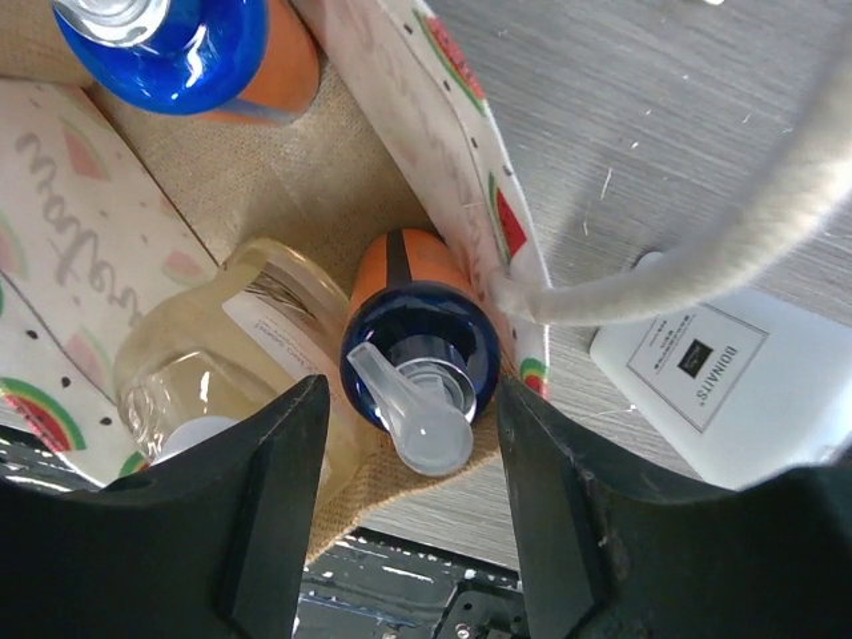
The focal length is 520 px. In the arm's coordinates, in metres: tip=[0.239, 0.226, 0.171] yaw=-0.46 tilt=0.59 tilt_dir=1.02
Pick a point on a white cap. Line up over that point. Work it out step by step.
White cap: pixel (430, 431)
Where the gripper would land: (411, 388)
Gap right in the picture ≈ 0.004 m
Gap up in the picture ≈ -0.003 m
Picture right, in the arm's axes = (cos(yaw), sin(yaw)) = (cos(-0.46), sin(-0.46)) = (0.896, -0.444)
Picture up, in the arm's axes = (-sin(yaw), cos(yaw)) = (0.444, 0.896)
Move = gap right * picture right + gap up * picture up = 0.004 * (0.896, -0.444) + (-0.003) * (0.444, 0.896) = (0.002, -0.004) m
Target = tip + move = (0.239, 0.226) + (0.002, -0.004) = (0.241, 0.222) m
Distance to move = sqrt(0.002^2 + (-0.004)^2) = 0.004 m
Lined up already (within 0.02 m)? 0.004 < 0.02, so yes
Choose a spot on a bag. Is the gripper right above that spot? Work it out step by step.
Bag: pixel (404, 149)
Where the gripper would land: (411, 388)
Gap right in the picture ≈ 0.002 m
Gap up in the picture ≈ 0.069 m
Picture right, in the arm's axes = (cos(yaw), sin(yaw)) = (cos(-0.46), sin(-0.46)) = (0.896, -0.444)
Picture up, in the arm's axes = (-sin(yaw), cos(yaw)) = (0.444, 0.896)
Move = gap right * picture right + gap up * picture up = 0.002 * (0.896, -0.444) + 0.069 * (0.444, 0.896) = (0.032, 0.061) m
Target = tip + move = (0.239, 0.226) + (0.032, 0.061) = (0.271, 0.287) m
Distance to move = sqrt(0.032^2 + 0.061^2) = 0.069 m
Lined up (within 0.02 m)? 0.069 >= 0.02, so no
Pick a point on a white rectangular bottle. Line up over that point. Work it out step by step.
White rectangular bottle: pixel (740, 378)
Where the gripper would land: (411, 388)
Gap right in the picture ≈ 0.129 m
Gap up in the picture ≈ -0.017 m
Picture right, in the arm's axes = (cos(yaw), sin(yaw)) = (cos(-0.46), sin(-0.46)) = (0.896, -0.444)
Picture up, in the arm's axes = (-sin(yaw), cos(yaw)) = (0.444, 0.896)
Move = gap right * picture right + gap up * picture up = 0.129 * (0.896, -0.444) + (-0.017) * (0.444, 0.896) = (0.108, -0.073) m
Target = tip + move = (0.239, 0.226) + (0.108, -0.073) = (0.347, 0.153) m
Distance to move = sqrt(0.108^2 + (-0.073)^2) = 0.130 m
Lined up already (within 0.02 m)? 0.130 >= 0.02, so no
